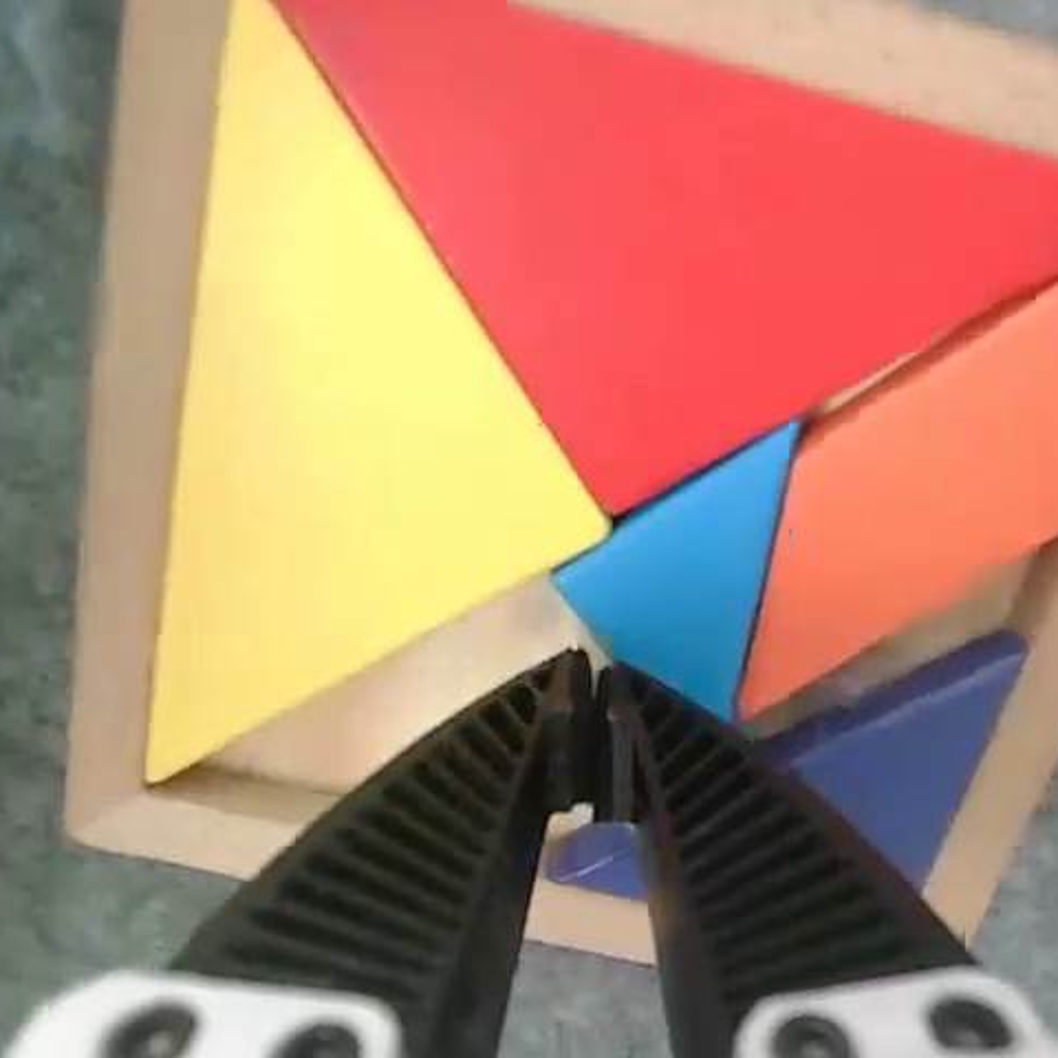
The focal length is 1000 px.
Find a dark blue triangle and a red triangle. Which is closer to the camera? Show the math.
Dark blue triangle: pixel (891, 761), depth ≈ 13.2 cm
Red triangle: pixel (671, 245), depth ≈ 11.1 cm
Compare the depths: 11.1 < 13.2
Closer: red triangle
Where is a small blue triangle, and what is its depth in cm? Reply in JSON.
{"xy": [695, 585], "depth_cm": 12.4}
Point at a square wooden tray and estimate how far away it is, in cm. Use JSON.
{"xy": [117, 441], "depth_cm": 11.8}
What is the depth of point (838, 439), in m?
0.12
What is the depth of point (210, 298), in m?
0.11
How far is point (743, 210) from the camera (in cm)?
11.0
